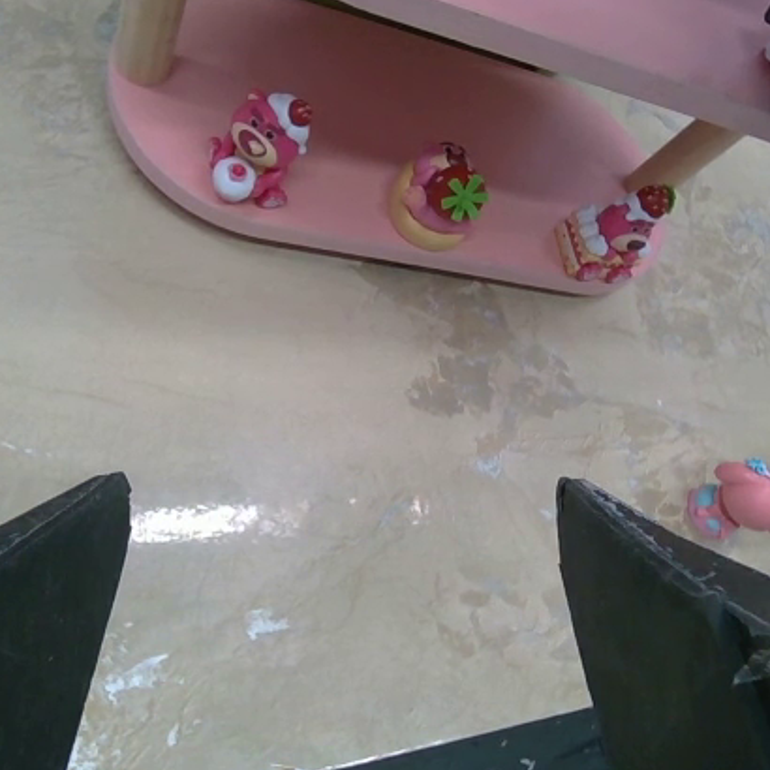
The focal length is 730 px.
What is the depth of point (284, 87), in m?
0.440
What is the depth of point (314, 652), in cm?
35.3
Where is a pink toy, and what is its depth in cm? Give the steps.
Position in the image: (265, 139)
Endpoints: (249, 197), (267, 94)
Span in pixels = √((267 − 249)² + (197 − 94)²) = 105 px
Physical span ≈ 5.2 cm
Depth = focal length × physical span / span in pixels = 730 × 5.2 / 105 = 36.2 cm
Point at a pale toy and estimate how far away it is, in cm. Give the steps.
Position in the image: (436, 200)
Endpoints: (402, 235), (473, 165)
Span in pixels = √((473 − 402)² + (235 − 165)²) = 100 px
Physical span ≈ 5.6 cm
Depth = focal length × physical span / span in pixels = 730 × 5.6 / 100 = 40.9 cm
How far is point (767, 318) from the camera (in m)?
0.604
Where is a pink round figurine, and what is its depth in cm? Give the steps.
Position in the image: (750, 500)
Endpoints: (738, 462), (744, 527)
Span in pixels = √((744 − 738)² + (527 − 462)²) = 65 px
Physical span ≈ 4.1 cm
Depth = focal length × physical span / span in pixels = 730 × 4.1 / 65 = 46.0 cm
